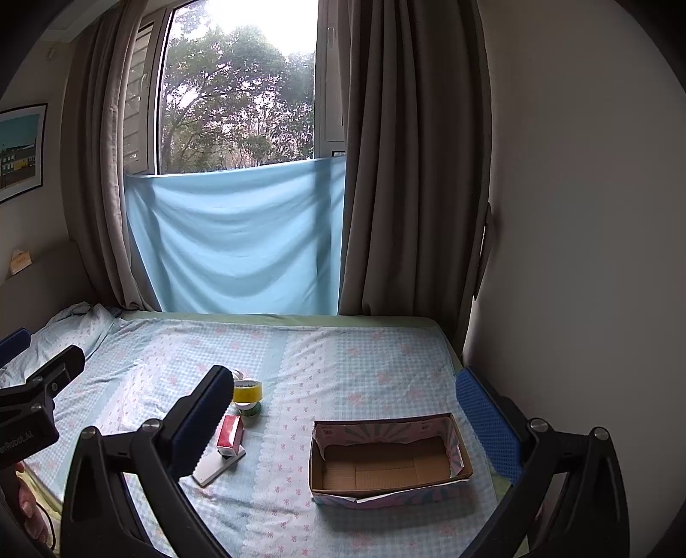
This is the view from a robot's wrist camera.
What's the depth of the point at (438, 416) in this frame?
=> 52.6 cm.
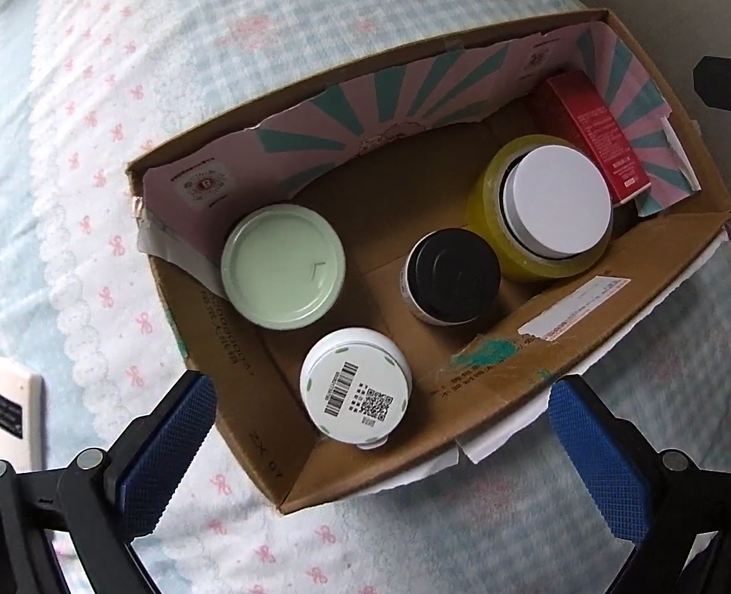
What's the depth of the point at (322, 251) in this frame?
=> 21.4 cm.
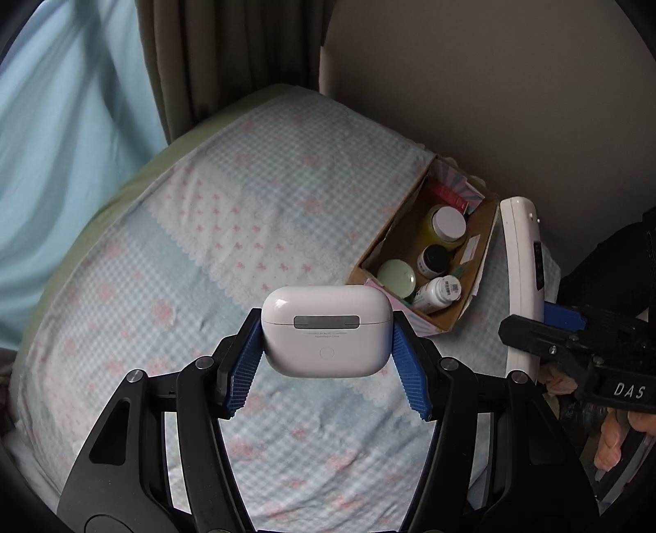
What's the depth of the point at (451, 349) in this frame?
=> 40.5 cm.
